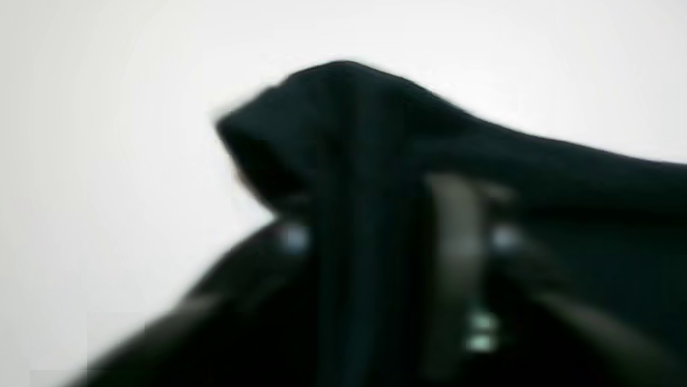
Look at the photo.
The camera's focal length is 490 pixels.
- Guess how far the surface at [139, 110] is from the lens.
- roughly 142 mm
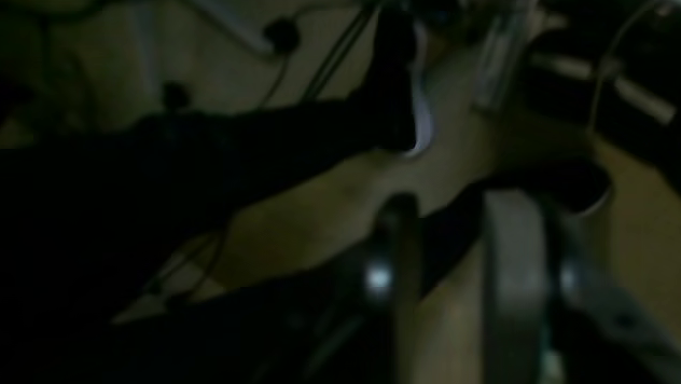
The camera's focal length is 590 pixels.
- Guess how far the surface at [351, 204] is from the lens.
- roughly 1372 mm
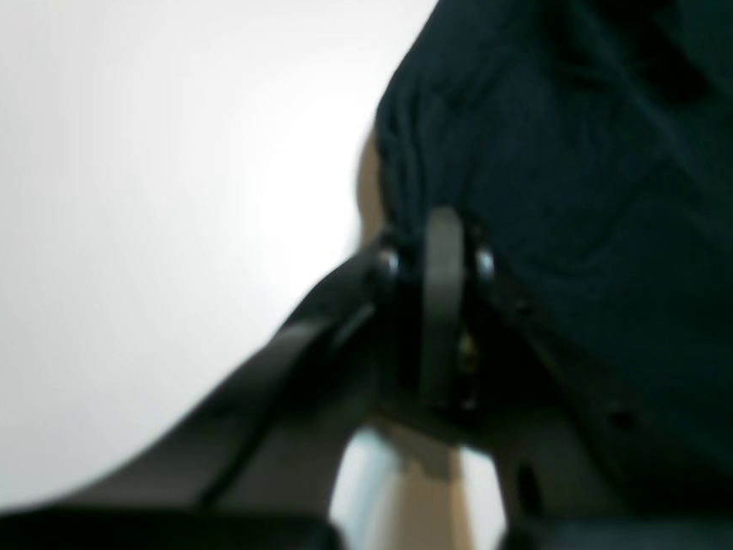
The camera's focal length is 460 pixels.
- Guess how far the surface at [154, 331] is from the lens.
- roughly 115 mm
